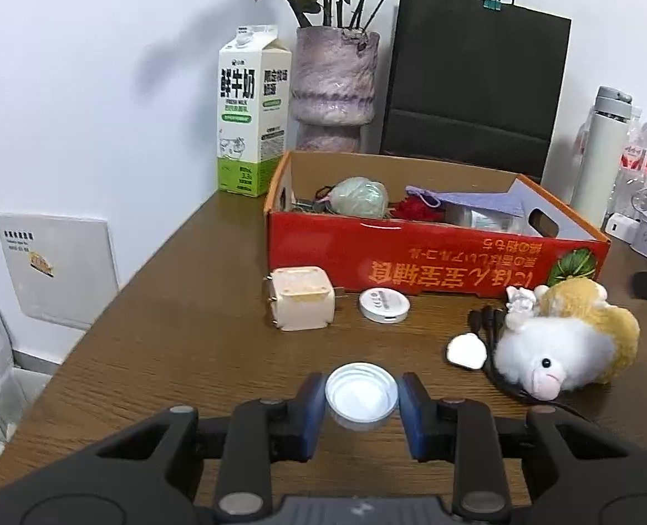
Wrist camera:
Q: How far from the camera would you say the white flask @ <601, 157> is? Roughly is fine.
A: It's about 0.51 m away.
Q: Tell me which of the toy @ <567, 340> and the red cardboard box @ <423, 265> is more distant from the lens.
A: The red cardboard box, I'd say.
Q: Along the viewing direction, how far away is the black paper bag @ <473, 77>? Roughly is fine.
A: The depth is 0.52 m.
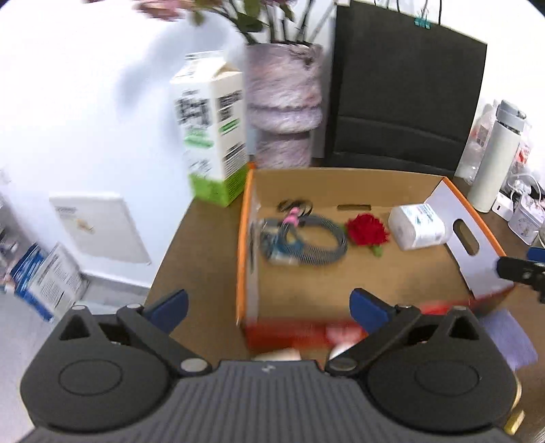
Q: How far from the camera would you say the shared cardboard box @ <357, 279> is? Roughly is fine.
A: It's about 0.29 m away.
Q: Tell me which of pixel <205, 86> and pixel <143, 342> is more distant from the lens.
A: Pixel <205, 86>, I'd say.
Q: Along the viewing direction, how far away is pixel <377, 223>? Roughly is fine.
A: The depth is 0.31 m.
